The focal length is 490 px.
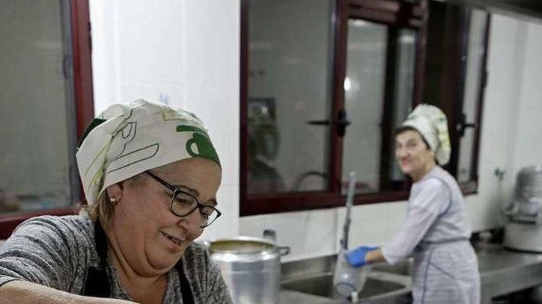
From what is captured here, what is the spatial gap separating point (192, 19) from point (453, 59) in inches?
71.8

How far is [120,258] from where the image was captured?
0.89m

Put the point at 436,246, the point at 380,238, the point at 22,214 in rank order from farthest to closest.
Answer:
the point at 380,238 > the point at 436,246 > the point at 22,214

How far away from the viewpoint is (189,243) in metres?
0.88

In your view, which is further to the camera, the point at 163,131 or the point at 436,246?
the point at 436,246

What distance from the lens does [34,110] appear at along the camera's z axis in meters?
2.07

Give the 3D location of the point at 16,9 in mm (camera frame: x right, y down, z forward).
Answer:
(-1082, -608, 2049)

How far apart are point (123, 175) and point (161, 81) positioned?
0.89m

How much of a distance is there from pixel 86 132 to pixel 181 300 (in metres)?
0.38

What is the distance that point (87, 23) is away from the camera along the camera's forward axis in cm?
157

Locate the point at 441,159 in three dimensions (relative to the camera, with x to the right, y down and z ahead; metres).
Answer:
(0.76, 0.03, 2.20)

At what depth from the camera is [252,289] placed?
64.1 inches

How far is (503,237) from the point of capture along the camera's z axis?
303 cm

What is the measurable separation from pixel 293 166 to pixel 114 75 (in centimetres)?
131

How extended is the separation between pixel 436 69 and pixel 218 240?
186 centimetres

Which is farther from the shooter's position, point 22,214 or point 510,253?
point 510,253

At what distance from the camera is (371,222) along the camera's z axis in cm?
258

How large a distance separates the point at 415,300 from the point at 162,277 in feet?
4.50

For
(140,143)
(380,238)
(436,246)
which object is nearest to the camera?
(140,143)

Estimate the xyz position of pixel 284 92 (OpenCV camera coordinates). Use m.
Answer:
(0.08, -0.35, 2.87)

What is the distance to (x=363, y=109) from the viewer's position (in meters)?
2.75

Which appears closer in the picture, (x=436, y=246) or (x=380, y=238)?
(x=436, y=246)

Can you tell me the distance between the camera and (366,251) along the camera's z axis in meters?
2.02
